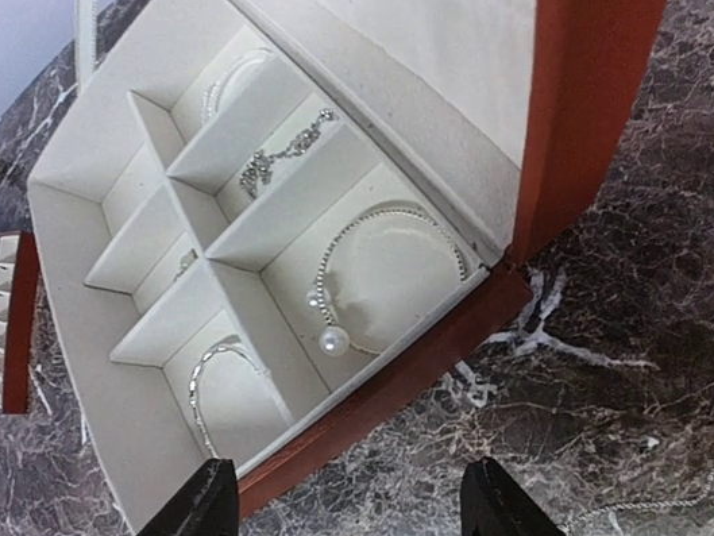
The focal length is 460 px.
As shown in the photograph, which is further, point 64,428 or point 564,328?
point 64,428

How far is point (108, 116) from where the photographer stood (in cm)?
23.9

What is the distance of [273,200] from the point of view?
6.86 inches

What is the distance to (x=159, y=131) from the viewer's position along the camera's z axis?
0.232 m

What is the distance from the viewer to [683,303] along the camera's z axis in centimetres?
13.3

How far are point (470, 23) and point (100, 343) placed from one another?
0.213 metres

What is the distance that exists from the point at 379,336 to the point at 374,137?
0.268 ft

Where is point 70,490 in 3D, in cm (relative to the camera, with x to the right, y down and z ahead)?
(-20.8, 16.6, 26.9)

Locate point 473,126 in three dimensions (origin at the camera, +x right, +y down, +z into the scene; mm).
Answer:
(31, -37, 116)

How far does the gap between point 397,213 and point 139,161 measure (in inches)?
7.25

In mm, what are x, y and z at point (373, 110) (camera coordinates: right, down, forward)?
(5, -46, 129)

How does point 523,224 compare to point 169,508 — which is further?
point 523,224

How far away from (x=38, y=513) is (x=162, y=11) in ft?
1.296

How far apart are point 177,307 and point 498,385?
0.139 meters

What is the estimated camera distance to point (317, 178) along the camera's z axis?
17.8 centimetres

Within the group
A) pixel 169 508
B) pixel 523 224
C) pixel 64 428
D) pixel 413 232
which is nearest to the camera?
pixel 169 508

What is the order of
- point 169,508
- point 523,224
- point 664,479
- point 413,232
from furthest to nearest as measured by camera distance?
point 413,232 → point 664,479 → point 523,224 → point 169,508

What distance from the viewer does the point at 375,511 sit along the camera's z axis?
0.171 meters

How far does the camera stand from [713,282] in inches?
5.07

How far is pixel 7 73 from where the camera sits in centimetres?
44.1

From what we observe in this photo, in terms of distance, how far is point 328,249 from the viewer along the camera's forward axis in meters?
0.195

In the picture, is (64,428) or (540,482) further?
(64,428)

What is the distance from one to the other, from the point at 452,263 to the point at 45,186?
247mm
